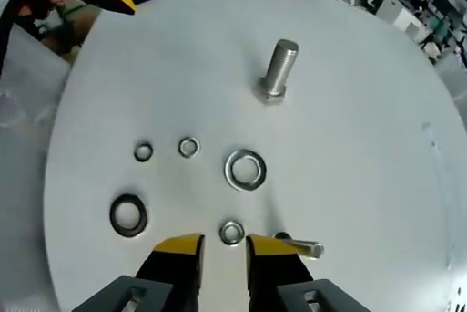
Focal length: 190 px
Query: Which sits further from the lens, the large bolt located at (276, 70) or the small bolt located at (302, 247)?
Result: The large bolt.
